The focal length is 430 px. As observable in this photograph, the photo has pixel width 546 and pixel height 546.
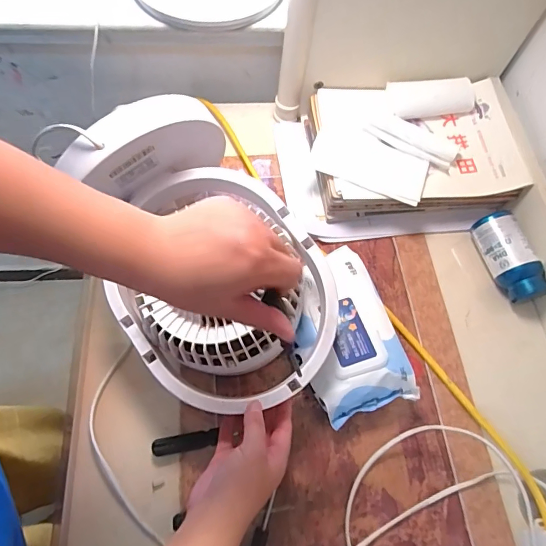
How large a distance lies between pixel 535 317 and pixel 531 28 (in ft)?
1.287

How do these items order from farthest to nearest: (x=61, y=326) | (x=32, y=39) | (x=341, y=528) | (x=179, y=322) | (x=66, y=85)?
(x=61, y=326)
(x=66, y=85)
(x=32, y=39)
(x=341, y=528)
(x=179, y=322)

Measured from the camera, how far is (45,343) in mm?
1283

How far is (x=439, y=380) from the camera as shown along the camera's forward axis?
53.9 cm

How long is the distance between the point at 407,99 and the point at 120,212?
1.617 feet

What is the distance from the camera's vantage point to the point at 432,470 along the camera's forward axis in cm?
50.0

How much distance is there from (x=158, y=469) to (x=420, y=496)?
11.18 inches

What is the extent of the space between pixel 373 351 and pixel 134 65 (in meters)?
0.541

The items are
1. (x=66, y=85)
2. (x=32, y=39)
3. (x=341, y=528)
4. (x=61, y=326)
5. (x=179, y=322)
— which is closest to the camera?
(x=179, y=322)

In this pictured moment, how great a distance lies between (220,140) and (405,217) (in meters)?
0.292

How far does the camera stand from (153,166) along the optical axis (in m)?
0.455

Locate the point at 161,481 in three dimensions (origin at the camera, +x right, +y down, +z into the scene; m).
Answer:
(-0.120, 0.223, 0.472)

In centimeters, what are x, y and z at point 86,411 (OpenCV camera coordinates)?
(-21.3, 15.8, 49.5)

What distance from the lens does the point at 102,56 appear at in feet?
2.004

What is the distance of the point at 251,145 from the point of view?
0.725 meters

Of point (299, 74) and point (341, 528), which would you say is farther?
point (299, 74)

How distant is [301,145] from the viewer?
0.663m

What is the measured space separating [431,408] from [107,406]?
14.81 inches

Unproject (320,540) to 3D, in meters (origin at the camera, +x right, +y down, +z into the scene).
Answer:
(0.048, 0.275, 0.465)

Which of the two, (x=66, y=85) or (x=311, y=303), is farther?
(x=66, y=85)

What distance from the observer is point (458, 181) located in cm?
59.3

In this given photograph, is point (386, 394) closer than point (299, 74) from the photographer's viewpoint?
Yes

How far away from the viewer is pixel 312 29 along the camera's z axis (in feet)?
1.857
